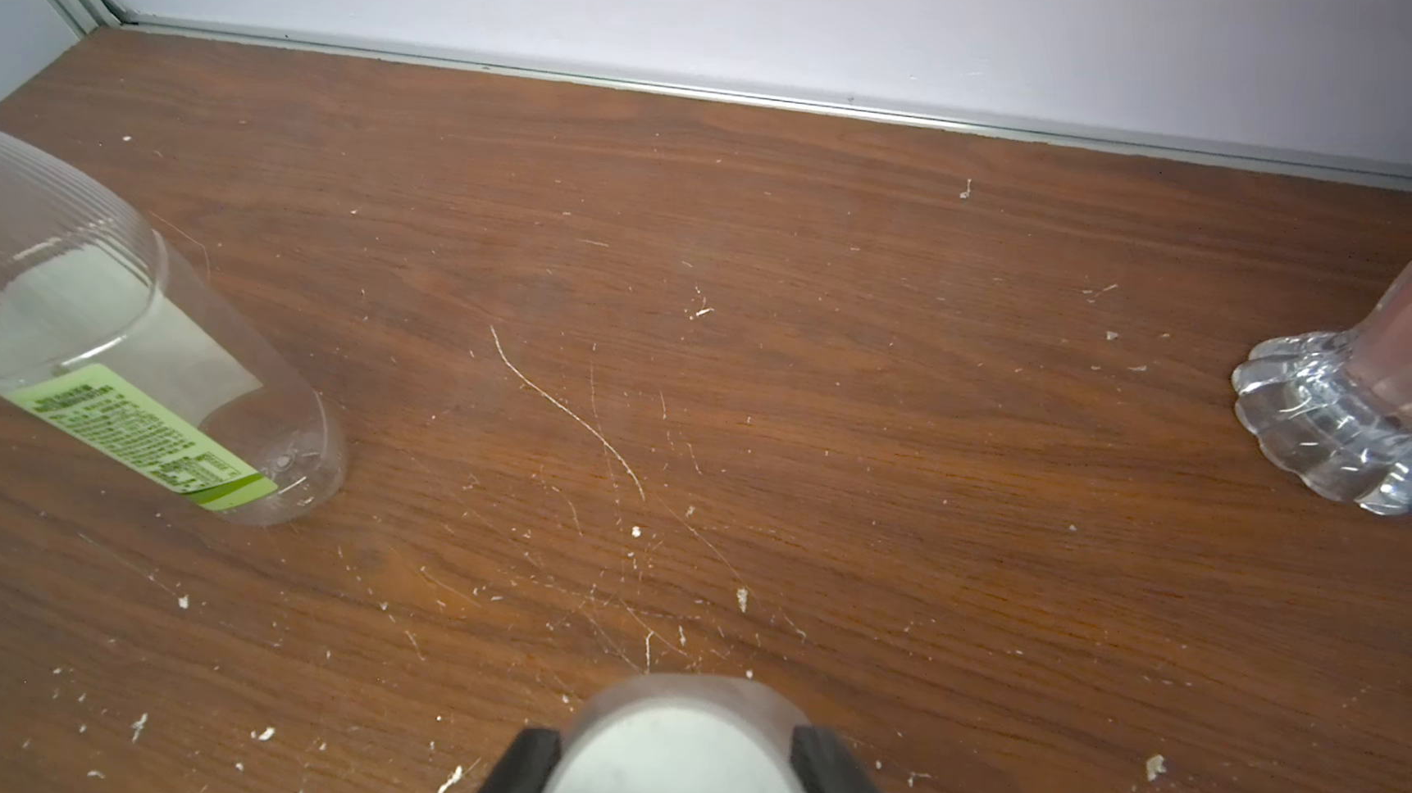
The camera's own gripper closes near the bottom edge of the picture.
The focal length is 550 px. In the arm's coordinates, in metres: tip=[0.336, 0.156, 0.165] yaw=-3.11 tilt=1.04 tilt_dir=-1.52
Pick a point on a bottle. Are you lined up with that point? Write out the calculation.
Bottle: pixel (102, 350)
Going straight down, the gripper lands at: (655, 757)
Gap right in the image: about -0.185 m
Gap up in the image: about 0.112 m
Image right, in the arm's axes = (cos(yaw), sin(yaw)) = (cos(-3.11), sin(-3.11)) = (-1.000, -0.032)
Image up, in the arm's axes = (-sin(yaw), cos(yaw)) = (0.032, -1.000)
Move = gap right * image right + gap up * image up = -0.185 * (-1.000, -0.032) + 0.112 * (0.032, -1.000) = (0.189, -0.106) m
Goal = tip + move = (0.336, 0.156) + (0.189, -0.106) = (0.525, 0.050) m
Length of the move = sqrt(0.189^2 + (-0.106)^2) = 0.217 m
Lined up (within 0.02 m)? 0.217 >= 0.02, so no
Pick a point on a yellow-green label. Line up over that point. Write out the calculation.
Yellow-green label: pixel (92, 405)
Going straight down, the gripper lands at: (655, 757)
Gap right in the image: about -0.197 m
Gap up in the image: about 0.102 m
Image right, in the arm's axes = (cos(yaw), sin(yaw)) = (cos(-3.11), sin(-3.11)) = (-1.000, -0.032)
Image up, in the arm's axes = (-sin(yaw), cos(yaw)) = (0.032, -1.000)
Move = gap right * image right + gap up * image up = -0.197 * (-1.000, -0.032) + 0.102 * (0.032, -1.000) = (0.200, -0.096) m
Goal = tip + move = (0.336, 0.156) + (0.200, -0.096) = (0.536, 0.060) m
Length of the move = sqrt(0.200^2 + (-0.096)^2) = 0.222 m
Lined up before moving (within 0.02 m)? 0.222 >= 0.02, so no
